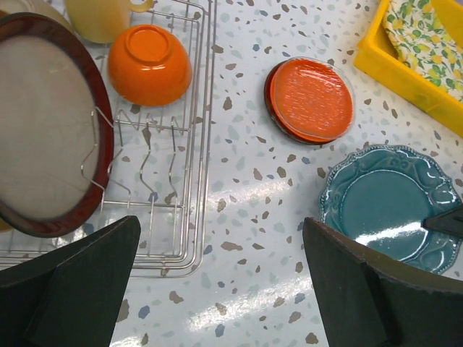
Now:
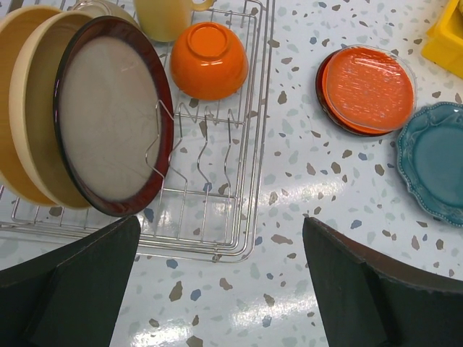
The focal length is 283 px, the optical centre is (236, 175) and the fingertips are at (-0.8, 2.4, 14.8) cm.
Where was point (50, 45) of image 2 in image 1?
out of view
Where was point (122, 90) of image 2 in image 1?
[51, 95]
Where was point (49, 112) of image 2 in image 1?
out of view
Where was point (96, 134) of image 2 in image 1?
[19, 146]
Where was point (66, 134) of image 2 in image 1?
out of view
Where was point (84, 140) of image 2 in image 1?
[5, 151]
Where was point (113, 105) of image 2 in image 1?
[40, 113]
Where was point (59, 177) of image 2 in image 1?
out of view
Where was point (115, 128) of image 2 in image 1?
[44, 137]
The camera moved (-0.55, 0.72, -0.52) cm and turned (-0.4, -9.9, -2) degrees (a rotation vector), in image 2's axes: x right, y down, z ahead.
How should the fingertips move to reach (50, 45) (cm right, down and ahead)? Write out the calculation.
Same point in image 1: out of view, so can't triangulate
Depth ≈ 22.8 cm
Right of the camera ≈ -15.2 cm
Down from the camera ≈ -10.6 cm
From the fingertips = (right, down, depth) - fingertips = (-15.2, -10.6, 22.8) - (-0.8, 2.4, 14.8) = (-14.4, -13.0, 8.0) cm
If I closed now, would that point be between the fingertips? no
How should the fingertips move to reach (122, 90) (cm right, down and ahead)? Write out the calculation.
Same point in image 1: (51, 95)
Lens distortion: small
With the camera's turn undone = (51, 95) rotated by (0.4, 9.9, 2) degrees = (117, 95)
Shift in x = 117 - 122 = -5 px, too small to triangulate
Depth ≈ 30.1 cm
Right of the camera ≈ -12.2 cm
Down from the camera ≈ -9.2 cm
From the fingertips = (right, down, depth) - fingertips = (-12.2, -9.2, 30.1) - (-0.8, 2.4, 14.8) = (-11.4, -11.6, 15.3) cm
If I closed now, would that point be between the fingertips? no
